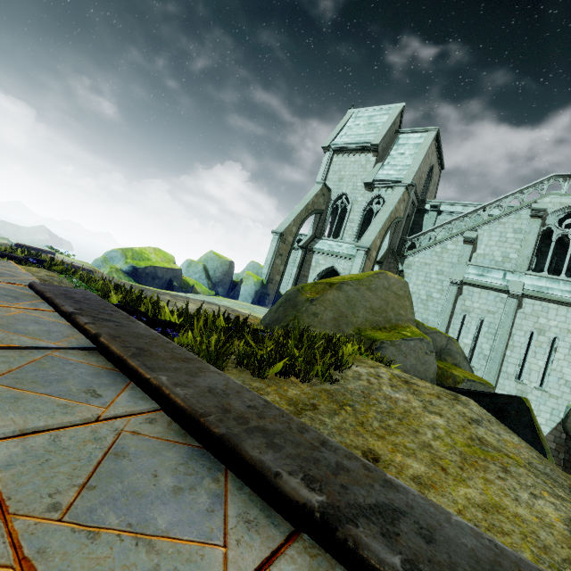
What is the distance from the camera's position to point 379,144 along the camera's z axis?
23.7 metres

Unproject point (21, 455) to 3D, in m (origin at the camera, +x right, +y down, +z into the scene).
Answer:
(-1.10, 0.71, 1.20)

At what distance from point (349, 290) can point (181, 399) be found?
8135 millimetres

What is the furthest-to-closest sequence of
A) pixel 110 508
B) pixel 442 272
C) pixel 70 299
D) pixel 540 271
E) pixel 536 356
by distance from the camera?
1. pixel 540 271
2. pixel 442 272
3. pixel 536 356
4. pixel 70 299
5. pixel 110 508

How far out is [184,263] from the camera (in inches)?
701

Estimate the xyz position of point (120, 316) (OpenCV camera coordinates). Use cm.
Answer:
(-196, 37, 339)

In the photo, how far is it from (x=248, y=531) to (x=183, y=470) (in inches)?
16.9

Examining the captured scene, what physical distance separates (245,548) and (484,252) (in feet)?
75.4

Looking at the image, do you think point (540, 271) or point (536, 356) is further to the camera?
point (540, 271)

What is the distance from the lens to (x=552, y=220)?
17.7 metres

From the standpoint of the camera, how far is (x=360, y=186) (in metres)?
24.5

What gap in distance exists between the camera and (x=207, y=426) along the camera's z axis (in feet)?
5.46

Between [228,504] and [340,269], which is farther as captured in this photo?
[340,269]

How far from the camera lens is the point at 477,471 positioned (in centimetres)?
246

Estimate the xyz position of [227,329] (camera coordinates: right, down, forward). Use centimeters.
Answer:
(-97, 73, 474)

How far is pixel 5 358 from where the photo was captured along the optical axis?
1.89 metres

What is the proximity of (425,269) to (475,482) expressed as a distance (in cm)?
2089

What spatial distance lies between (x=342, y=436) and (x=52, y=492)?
2.08 m

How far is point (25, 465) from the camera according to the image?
1155 mm

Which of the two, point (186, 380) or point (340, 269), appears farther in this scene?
point (340, 269)

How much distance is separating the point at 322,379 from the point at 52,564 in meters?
2.81

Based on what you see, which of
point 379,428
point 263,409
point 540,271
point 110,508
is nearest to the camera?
point 110,508

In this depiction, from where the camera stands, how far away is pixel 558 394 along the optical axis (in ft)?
50.4
